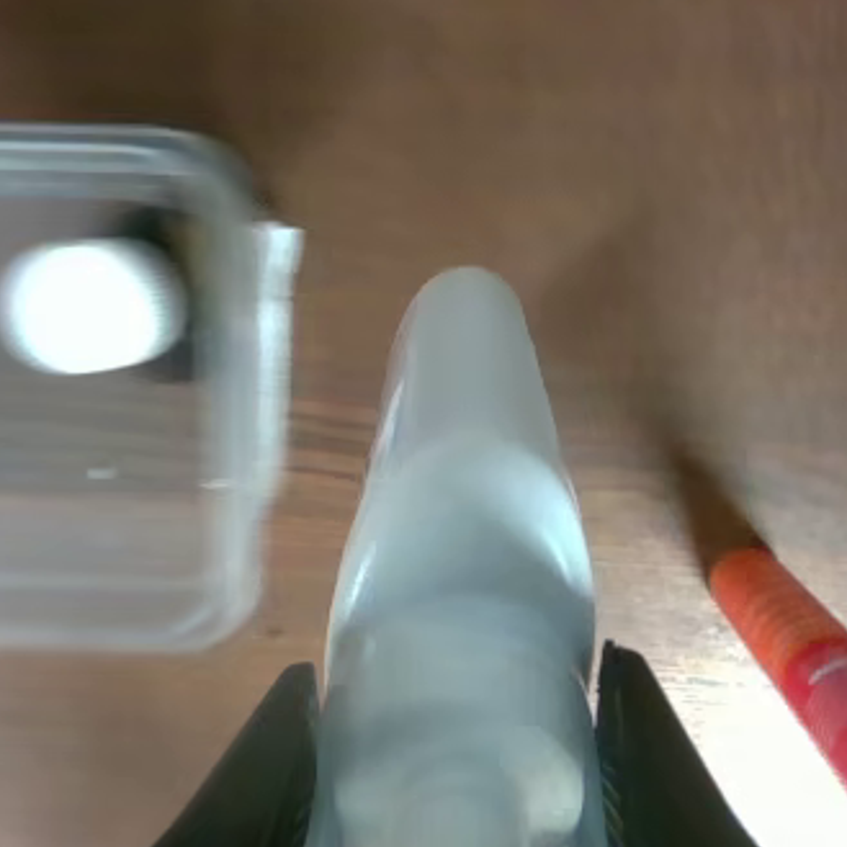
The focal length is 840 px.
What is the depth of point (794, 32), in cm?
27.4
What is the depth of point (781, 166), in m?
0.282
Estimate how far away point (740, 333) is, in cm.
29.4
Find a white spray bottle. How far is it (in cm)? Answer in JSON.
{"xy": [459, 778], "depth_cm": 7.0}
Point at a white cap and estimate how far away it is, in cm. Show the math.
Pixel: (88, 294)
Edge pixels: (90, 240), (90, 372)
Size in the image = 372 - 240 = 132 px
Physical size ~ 2.9 cm
Depth = focal length * physical size / size in the image = 840 * 2.9 / 132 = 18.5 cm
